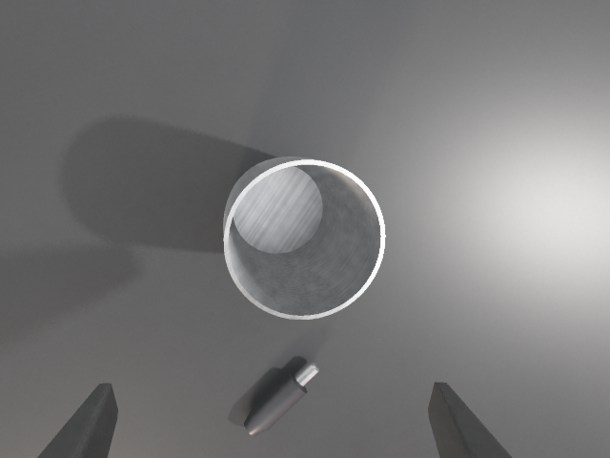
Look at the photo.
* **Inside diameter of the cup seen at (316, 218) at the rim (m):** 0.046 meters
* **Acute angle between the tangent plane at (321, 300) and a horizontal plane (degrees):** 90°
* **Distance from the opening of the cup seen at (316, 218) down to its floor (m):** 0.063 meters
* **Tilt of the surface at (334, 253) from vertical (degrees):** 4°
